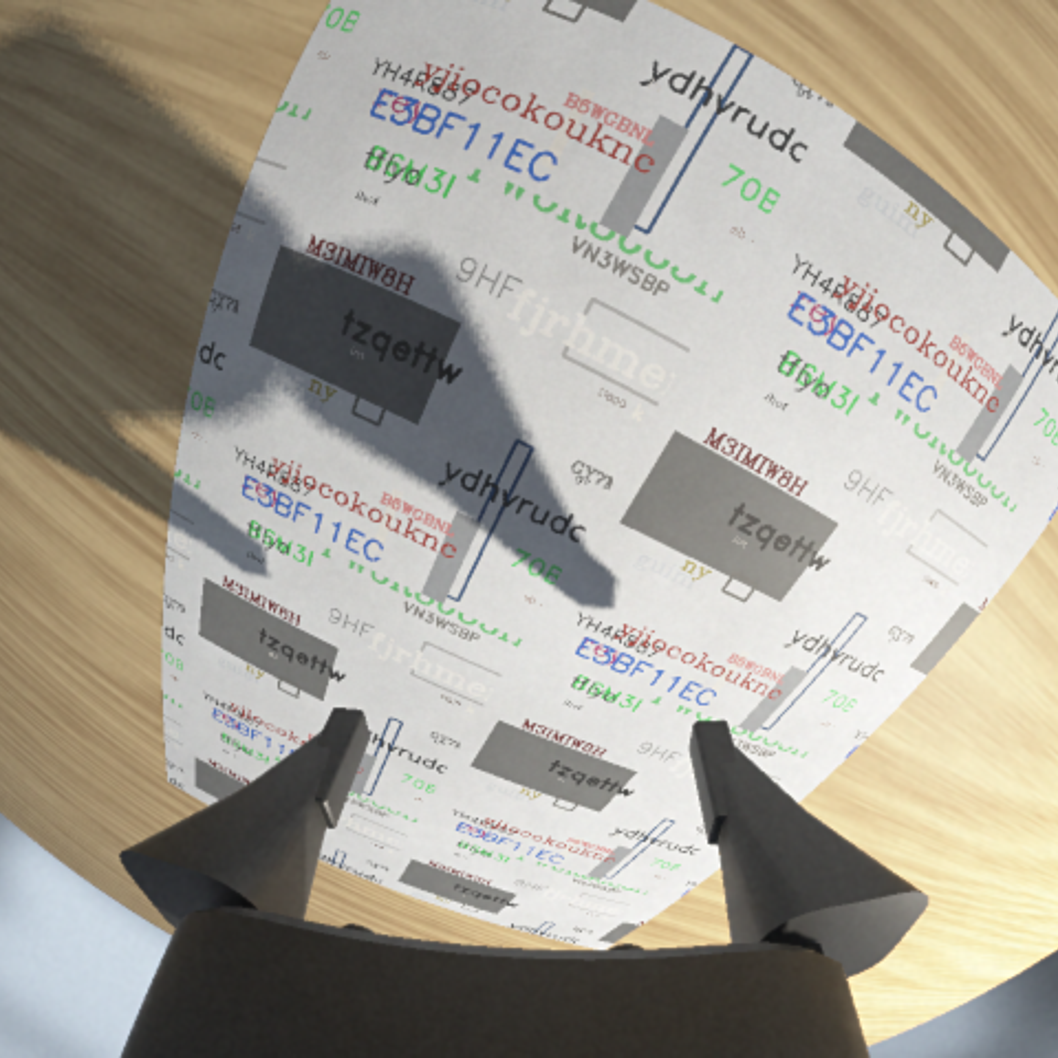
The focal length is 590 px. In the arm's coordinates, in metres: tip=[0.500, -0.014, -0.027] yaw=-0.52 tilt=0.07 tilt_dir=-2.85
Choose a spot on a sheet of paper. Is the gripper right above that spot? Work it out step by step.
Sheet of paper: pixel (589, 446)
Where the gripper would land: (539, 656)
Gap right in the picture ≈ 0.012 m
Gap up in the picture ≈ 0.055 m
Picture right, in the arm's axes = (cos(yaw), sin(yaw)) = (cos(-0.52), sin(-0.52)) = (0.868, -0.497)
Picture up, in the arm's axes = (-sin(yaw), cos(yaw)) = (0.497, 0.868)
Move = gap right × picture right + gap up × picture up = 0.012 × (0.868, -0.497) + 0.055 × (0.497, 0.868) = (0.038, 0.042) m
Target = tip + move = (0.500, -0.014) + (0.038, 0.042) = (0.538, 0.028) m
Length of the move = √(0.038² + 0.042²) = 0.057 m
Lined up (within 0.02 m)? 0.057 ≥ 0.02, so no
